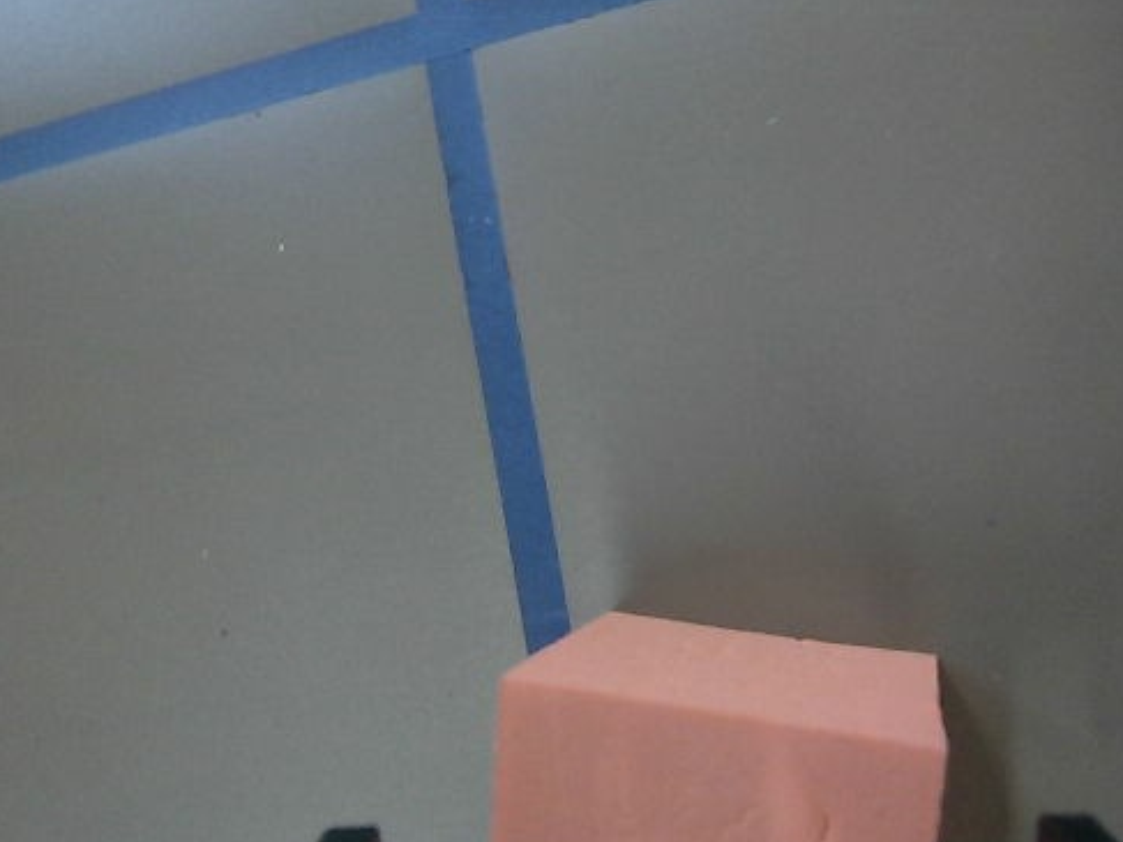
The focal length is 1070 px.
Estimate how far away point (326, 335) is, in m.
0.221
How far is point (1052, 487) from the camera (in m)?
0.187
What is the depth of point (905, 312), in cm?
19.2
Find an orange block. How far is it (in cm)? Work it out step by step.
Location: (718, 797)
Edges: (494, 808), (934, 836)
Size in the image = √((934 - 494)² + (836 - 808)²) = 441 px
Actual size ≈ 5.9 cm
Distance from the camera = focal length · actual size / size in the image = 1070 · 5.9 / 441 = 14.3 cm
